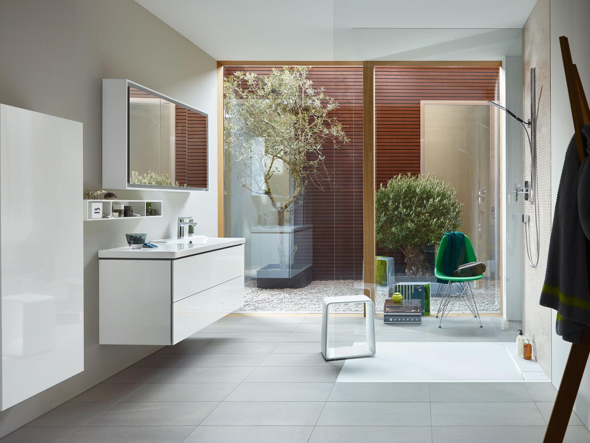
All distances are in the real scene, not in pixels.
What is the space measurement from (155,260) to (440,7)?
253 cm

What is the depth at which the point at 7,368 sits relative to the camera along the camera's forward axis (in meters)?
2.28

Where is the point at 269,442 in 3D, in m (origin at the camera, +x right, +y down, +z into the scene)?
(-0.12, 1.08, 2.58)

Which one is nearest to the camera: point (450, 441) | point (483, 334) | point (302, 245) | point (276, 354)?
point (450, 441)

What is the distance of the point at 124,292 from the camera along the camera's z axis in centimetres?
346

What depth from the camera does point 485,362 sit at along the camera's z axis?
3243mm

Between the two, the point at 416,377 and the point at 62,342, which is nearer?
the point at 62,342

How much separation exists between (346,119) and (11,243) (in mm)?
2406

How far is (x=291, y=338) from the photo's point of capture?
4.64 m

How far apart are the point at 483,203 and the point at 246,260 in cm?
303

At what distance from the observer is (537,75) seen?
3.12 meters

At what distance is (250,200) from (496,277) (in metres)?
3.00

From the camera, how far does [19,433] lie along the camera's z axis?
2.76 m

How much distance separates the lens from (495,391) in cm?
318

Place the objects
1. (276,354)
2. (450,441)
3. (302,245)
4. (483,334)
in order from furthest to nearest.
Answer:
(302,245) > (276,354) > (483,334) > (450,441)

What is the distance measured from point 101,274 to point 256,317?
2.36 metres

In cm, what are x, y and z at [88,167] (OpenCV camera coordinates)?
(-132, -34, 339)

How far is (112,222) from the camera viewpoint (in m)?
3.65

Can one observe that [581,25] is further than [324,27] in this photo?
No

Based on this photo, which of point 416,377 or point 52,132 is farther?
point 416,377

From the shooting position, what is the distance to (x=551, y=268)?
1994mm

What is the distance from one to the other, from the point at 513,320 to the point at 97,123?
2953mm

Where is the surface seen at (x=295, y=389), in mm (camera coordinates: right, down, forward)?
(3, 1060, 3343)
